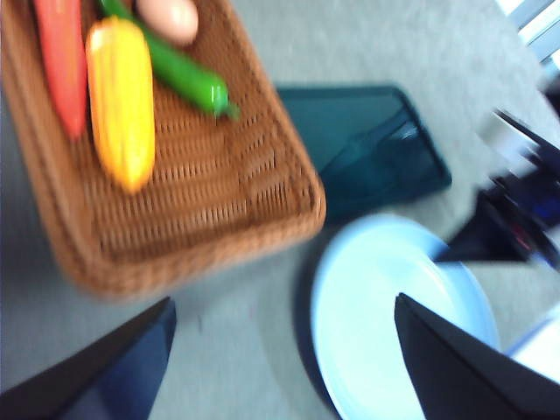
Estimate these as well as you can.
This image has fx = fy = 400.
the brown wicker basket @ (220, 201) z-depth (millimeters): 344
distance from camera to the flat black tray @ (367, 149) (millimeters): 481
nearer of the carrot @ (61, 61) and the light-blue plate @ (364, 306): carrot
